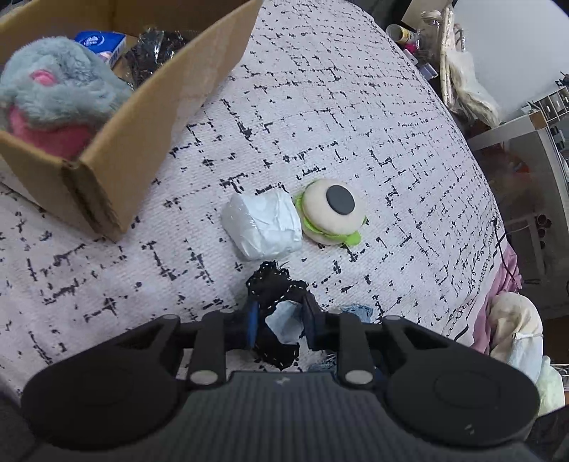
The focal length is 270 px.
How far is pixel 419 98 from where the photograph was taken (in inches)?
16.21

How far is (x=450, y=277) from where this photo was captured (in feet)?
0.869

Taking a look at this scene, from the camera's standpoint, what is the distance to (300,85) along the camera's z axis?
25.1 cm

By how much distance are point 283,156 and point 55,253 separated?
18.9 cm

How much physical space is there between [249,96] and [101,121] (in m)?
0.151

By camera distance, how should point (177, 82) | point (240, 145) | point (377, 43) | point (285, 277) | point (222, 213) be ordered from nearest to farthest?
1. point (177, 82)
2. point (285, 277)
3. point (222, 213)
4. point (240, 145)
5. point (377, 43)

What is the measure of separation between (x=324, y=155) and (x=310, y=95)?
0.257 ft

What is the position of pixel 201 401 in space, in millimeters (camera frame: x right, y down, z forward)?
(-19, 38, 50)

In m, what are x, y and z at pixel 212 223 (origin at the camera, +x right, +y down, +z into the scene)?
(-0.046, -0.009, 0.172)

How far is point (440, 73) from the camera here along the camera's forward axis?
53.6 centimetres

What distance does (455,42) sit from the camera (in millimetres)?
505

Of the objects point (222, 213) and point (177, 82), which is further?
point (222, 213)

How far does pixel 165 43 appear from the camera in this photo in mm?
154

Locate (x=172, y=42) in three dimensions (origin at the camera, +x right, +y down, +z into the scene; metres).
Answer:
(-0.089, -0.158, 0.157)

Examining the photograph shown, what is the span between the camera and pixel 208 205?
0.175 m

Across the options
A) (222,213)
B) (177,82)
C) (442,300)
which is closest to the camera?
(177,82)

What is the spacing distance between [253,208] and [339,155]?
0.127 m

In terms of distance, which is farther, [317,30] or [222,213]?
[317,30]

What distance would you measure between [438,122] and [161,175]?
48.9 cm

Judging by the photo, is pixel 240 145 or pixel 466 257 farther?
pixel 466 257

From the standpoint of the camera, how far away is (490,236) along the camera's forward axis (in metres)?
0.401

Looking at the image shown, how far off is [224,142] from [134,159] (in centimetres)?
10.6

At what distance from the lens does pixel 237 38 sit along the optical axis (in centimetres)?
15.2
